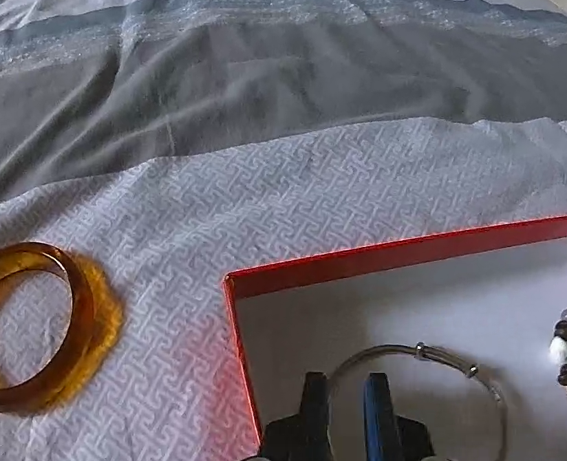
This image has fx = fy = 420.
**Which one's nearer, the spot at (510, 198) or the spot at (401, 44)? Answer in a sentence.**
The spot at (510, 198) sits closer.

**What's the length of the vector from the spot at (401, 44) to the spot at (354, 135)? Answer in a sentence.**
I'd say 14.8 centimetres.

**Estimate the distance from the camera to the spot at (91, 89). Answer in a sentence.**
I'd estimate 25.3 centimetres.

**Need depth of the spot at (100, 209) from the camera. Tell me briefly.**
Estimated at 18.9 centimetres.

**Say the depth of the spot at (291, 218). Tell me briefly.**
19.3 centimetres or so.

